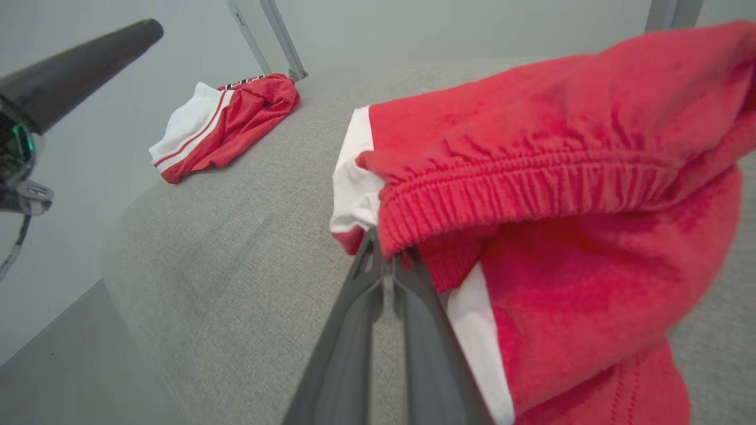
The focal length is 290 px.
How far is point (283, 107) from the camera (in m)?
0.40
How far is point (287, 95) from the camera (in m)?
0.40
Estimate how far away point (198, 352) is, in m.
0.20
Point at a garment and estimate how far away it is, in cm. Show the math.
Location: (227, 117)
Edge pixels: (159, 171), (272, 74)
Span in the image = √((272 - 159)² + (171 - 74)²) = 149 px
Physical span ≈ 19.5 cm
Depth = focal length · physical span / span in the image = 290 · 19.5 / 149 = 38.0 cm
